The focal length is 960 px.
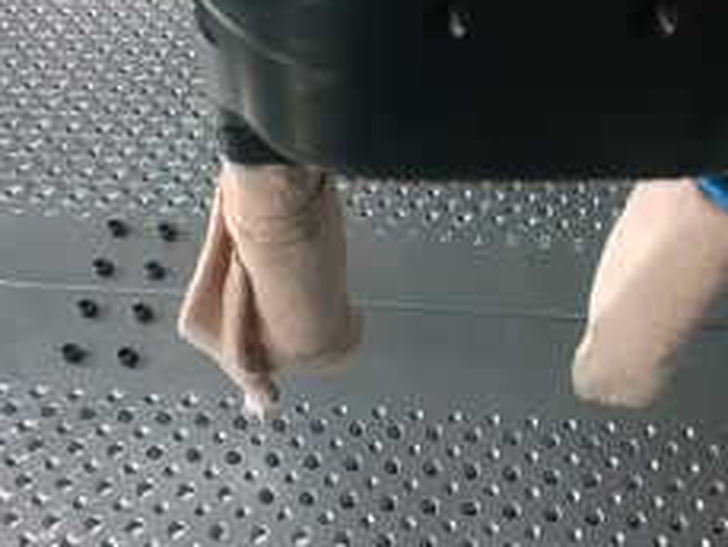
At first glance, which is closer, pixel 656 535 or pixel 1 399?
pixel 656 535

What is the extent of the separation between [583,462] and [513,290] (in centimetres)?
11.3

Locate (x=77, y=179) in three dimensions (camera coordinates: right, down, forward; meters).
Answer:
(-0.179, -0.059, 0.618)

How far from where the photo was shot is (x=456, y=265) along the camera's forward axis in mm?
564

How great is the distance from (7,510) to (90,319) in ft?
0.376

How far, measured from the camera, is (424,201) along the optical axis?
0.596m

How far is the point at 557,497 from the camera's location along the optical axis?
1.542 feet

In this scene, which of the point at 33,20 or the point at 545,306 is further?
the point at 33,20

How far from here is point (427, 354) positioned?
525 mm

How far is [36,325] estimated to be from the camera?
54.8 cm

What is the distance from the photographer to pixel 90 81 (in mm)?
678

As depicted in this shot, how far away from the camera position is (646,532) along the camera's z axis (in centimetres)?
45.7

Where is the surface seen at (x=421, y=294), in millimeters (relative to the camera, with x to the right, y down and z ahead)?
(33, 12, 551)

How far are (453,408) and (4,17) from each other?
0.457m

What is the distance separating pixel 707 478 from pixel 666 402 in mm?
46

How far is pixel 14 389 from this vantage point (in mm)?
522

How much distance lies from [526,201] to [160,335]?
0.763 ft

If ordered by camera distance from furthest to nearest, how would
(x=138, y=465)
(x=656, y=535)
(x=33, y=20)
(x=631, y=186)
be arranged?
(x=33, y=20) → (x=631, y=186) → (x=138, y=465) → (x=656, y=535)

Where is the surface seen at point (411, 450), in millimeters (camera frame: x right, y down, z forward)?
(24, 90, 489)

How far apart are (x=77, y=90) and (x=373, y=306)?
0.906 ft

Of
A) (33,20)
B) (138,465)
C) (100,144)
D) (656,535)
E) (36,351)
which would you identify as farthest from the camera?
(33,20)

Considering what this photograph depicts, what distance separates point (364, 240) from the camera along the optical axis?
0.580m

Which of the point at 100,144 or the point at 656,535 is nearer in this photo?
the point at 656,535
